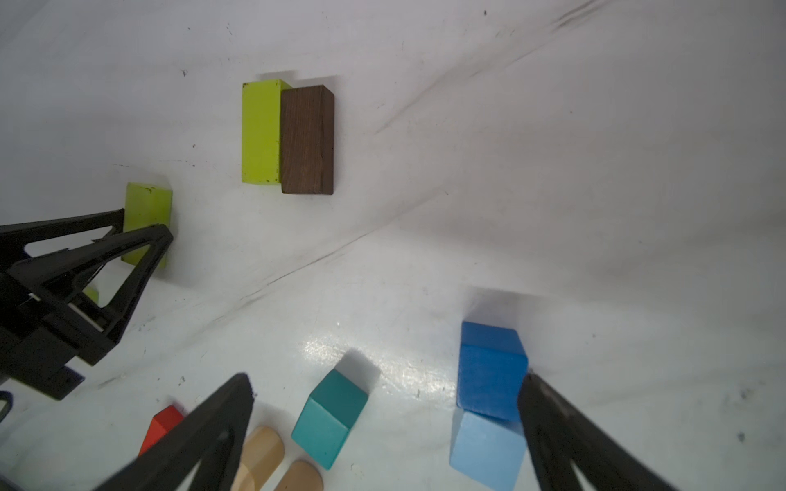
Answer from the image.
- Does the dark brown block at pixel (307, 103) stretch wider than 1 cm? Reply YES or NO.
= YES
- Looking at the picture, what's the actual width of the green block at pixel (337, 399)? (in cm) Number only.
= 2.9
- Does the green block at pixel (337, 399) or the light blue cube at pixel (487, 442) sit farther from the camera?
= green block
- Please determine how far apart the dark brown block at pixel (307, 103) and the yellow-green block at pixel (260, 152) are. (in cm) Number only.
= 4.3
